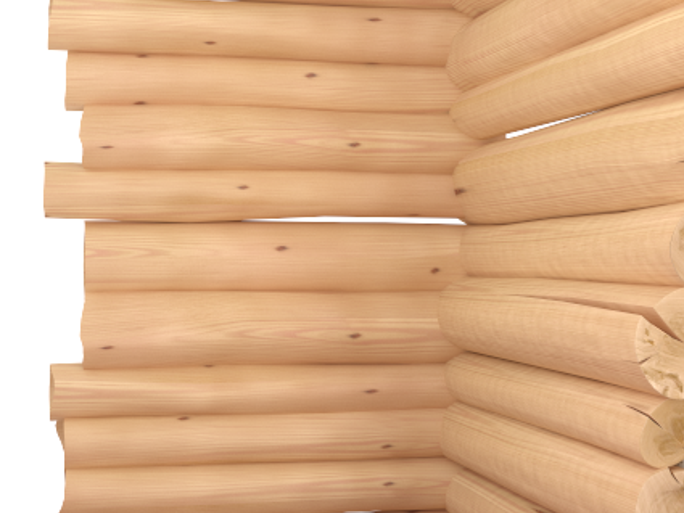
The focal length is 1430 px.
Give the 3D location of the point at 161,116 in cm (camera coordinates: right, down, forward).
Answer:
(-104, -81, 841)

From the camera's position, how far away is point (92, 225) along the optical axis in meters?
8.48

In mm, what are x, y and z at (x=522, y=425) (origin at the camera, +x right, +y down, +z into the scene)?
(960, 901, 7546)

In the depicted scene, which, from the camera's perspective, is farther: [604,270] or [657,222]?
[604,270]

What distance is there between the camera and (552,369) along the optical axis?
7014 mm

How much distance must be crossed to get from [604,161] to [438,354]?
106 inches

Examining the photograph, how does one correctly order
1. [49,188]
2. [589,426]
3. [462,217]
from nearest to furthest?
[589,426] → [49,188] → [462,217]

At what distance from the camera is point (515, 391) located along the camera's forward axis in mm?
7365

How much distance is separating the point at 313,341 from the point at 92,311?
129 cm

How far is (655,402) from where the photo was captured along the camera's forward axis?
5800 mm

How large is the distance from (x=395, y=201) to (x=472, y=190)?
0.56 meters

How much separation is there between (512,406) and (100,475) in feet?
8.28

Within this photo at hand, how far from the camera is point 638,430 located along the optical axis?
5761 mm

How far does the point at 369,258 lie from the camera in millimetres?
8670

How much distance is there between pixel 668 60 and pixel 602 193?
106cm

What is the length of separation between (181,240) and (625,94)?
3215 millimetres

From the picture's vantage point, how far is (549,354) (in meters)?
6.77

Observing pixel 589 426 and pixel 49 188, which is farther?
pixel 49 188

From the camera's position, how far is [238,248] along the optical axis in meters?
8.53

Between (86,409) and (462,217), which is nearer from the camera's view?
(86,409)

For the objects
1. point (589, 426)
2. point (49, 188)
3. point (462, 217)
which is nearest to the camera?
point (589, 426)

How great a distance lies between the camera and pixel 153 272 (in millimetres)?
8445

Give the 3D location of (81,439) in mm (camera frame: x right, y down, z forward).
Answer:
(-1499, 1060, 8347)
